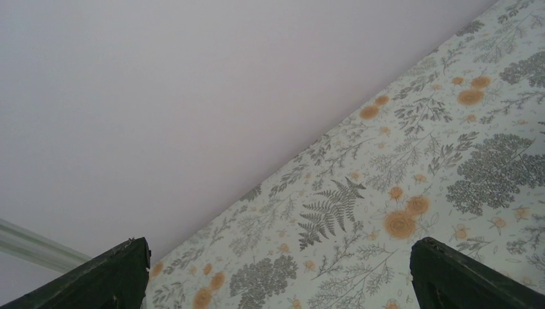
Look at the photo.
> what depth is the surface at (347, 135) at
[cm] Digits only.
58
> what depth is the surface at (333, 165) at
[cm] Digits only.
55
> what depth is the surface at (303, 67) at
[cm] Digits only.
53
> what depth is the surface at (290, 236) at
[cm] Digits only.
49
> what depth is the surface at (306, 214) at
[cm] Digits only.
51
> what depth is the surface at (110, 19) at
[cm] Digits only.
37
